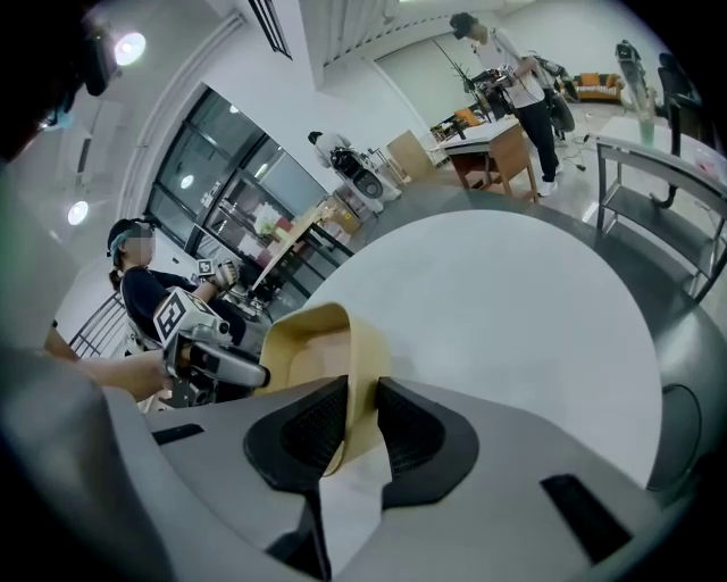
If I'm looking through this camera, how far away is the spot at pixel column 441, row 371, in feet? Digits only. 0.5
Which object, the spot at pixel column 359, row 182 or the spot at pixel column 441, row 154, has more distance to the camera? spot at pixel column 441, row 154
From where this photo was taken, how far away is the spot at pixel column 272, row 201, in feet? Digits only. 10.4
What is the depth value of the spot at pixel column 361, row 244, in feet? Digits only. 7.8
What's the camera's distance to the spot at pixel column 281, row 214, in feet? Digits only. 10.9
What's the depth of the spot at pixel column 307, row 222 in this frame, in feet? Digits only. 3.5
How far would I have to move to get from the spot at pixel column 359, row 182 to the spot at pixel column 307, row 222 in a straight line, in feet? Digits only. 5.4
